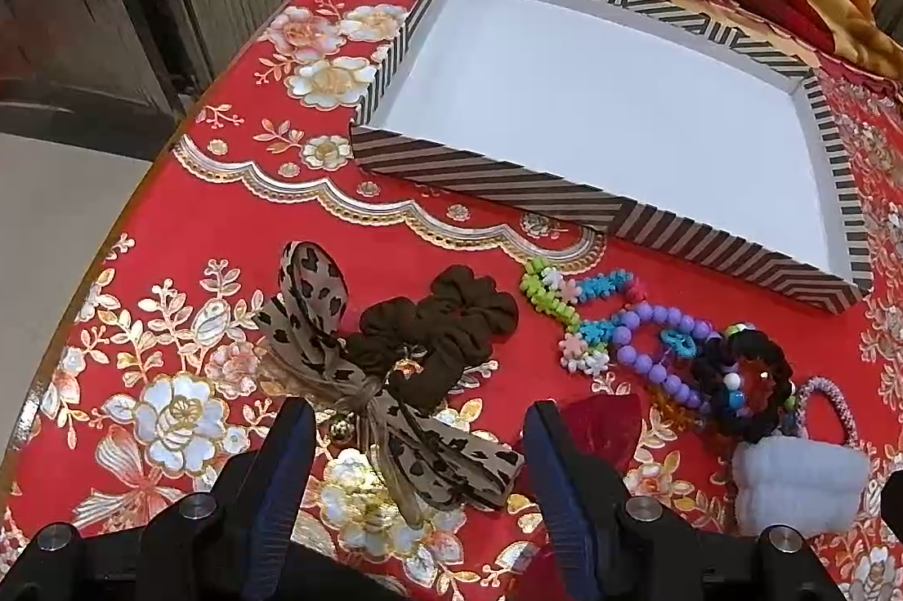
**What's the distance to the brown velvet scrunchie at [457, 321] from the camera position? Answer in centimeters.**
The depth is 22.3 centimeters.

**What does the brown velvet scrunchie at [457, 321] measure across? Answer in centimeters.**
roughly 6.4 centimeters

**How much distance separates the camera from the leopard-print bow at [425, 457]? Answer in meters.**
Close to 0.204 meters.

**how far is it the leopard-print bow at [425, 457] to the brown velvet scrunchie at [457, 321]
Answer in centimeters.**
Around 6.1 centimeters.

